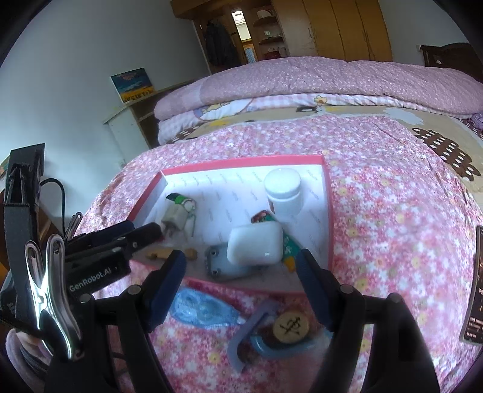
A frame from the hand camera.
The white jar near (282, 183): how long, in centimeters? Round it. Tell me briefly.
Somewhere around 5 cm.
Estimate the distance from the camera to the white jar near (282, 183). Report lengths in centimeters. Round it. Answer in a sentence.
That's 19 cm.
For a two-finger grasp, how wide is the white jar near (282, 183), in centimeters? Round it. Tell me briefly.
Just about 4 cm.
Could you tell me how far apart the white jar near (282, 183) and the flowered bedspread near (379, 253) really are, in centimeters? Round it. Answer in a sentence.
I get 13 cm.
